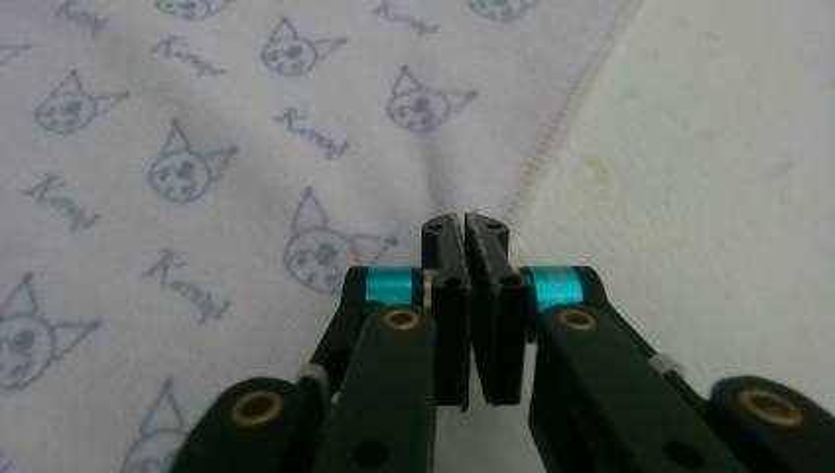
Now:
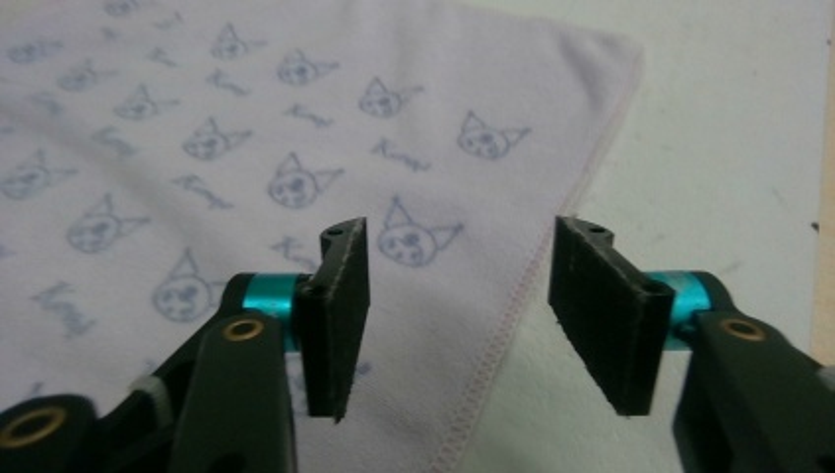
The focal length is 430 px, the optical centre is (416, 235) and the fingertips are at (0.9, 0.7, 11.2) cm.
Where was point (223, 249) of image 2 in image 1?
[219, 121]
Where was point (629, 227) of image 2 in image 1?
[671, 124]
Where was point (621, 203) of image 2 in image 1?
[662, 96]
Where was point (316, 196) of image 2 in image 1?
[315, 62]
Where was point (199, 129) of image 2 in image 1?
out of view
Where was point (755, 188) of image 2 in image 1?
[811, 81]
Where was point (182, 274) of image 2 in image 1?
[174, 150]
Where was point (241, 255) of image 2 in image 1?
[239, 127]
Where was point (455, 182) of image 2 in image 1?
[468, 48]
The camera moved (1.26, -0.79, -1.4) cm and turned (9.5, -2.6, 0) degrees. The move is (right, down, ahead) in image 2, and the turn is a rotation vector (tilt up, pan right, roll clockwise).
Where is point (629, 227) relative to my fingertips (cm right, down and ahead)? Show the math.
Match in image 1: (671, 124)
Lens distortion: small
Without the rotation = (671, 124) rotated by (-9.5, 2.6, 0) degrees = (690, 196)
Disparity in x = 690 - 629 = 61 px
Pixels from centre = 690 - 416 = 274 px
Depth = (focal length · move right - pixels from centre · move ahead) / disparity = (430 · 1.26 - 274 · (-1.4)) / 61 = (541.8 - (-383.6)) / 61 = 925.4 / 61 = 15.2 cm
Right of the camera = (x - centre x) · depth / focal length = (629 - 416) · 15.2 / 430 = 7.5 cm
Down from the camera = (y - centre y) · depth / focal length = (227 - 235) · 15.2 / 430 = -0.3 cm
Offset = (right, down, depth) - fingertips = (7.5, -0.3, 15.2) - (0.9, 0.7, 11.2) = (6.6, -1.0, 4.0) cm
Between the fingers? no
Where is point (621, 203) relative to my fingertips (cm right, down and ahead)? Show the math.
Match in image 1: (662, 96)
Lens distortion: small
Without the rotation = (662, 96) rotated by (-9.5, 2.6, 0) degrees = (678, 169)
Disparity in x = 678 - 621 = 57 px
Pixels from centre = 678 - 416 = 262 px
Depth = (focal length · move right - pixels from centre · move ahead) / disparity = (430 · 1.26 - 262 · (-1.4)) / 57 = (541.8 - (-366.8)) / 57 = 908.6 / 57 = 15.9 cm
Right of the camera = (x - centre x) · depth / focal length = (621 - 416) · 15.9 / 430 = 7.6 cm
Down from the camera = (y - centre y) · depth / focal length = (203 - 235) · 15.9 / 430 = -1.2 cm
Offset = (right, down, depth) - fingertips = (7.6, -1.2, 15.9) - (0.9, 0.7, 11.2) = (6.7, -1.9, 4.7) cm
Between the fingers? no
